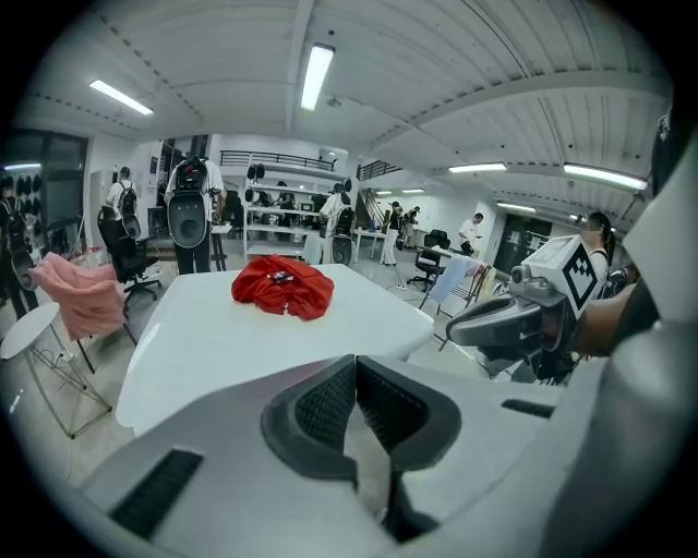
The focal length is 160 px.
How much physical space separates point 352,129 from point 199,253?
11.704 ft

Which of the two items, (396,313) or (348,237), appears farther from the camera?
(348,237)

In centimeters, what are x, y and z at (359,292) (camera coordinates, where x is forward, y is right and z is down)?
(62.6, 2.7, 6.6)

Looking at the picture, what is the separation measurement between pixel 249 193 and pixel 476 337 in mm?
3405

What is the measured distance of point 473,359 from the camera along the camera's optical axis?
4.461 feet

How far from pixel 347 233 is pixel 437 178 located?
12.778 ft

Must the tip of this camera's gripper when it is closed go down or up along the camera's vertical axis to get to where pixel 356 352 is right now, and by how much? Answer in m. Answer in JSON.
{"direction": "down", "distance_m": 0.116}

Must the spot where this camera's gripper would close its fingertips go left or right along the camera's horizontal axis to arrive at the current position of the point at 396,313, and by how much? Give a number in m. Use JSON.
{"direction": "right", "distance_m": 0.136}

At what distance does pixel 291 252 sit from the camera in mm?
3309

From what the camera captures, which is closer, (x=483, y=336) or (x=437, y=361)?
(x=483, y=336)

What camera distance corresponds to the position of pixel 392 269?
379.7 centimetres

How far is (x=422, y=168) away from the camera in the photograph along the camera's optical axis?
156.02 inches

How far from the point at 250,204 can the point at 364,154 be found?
283.9cm

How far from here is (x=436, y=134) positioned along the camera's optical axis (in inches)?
88.11

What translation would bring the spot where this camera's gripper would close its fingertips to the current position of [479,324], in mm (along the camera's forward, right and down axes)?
(32, 123, -3)

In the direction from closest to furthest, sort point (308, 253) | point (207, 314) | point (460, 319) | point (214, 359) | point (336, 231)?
point (460, 319) → point (214, 359) → point (207, 314) → point (336, 231) → point (308, 253)

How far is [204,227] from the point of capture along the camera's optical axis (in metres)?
1.104

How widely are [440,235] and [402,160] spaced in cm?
238.4

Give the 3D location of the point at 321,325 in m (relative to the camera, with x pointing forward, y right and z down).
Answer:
(0.411, -0.080, 0.129)

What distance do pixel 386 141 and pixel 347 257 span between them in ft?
8.666

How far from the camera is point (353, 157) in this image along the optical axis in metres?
3.444

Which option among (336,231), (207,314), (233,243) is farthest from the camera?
(233,243)

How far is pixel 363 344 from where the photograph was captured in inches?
14.45

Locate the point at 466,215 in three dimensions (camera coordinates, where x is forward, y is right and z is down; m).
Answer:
(4.387, 3.562, -1.892)

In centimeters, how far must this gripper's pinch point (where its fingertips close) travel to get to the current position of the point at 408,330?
37.8

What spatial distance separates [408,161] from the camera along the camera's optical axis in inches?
148.06
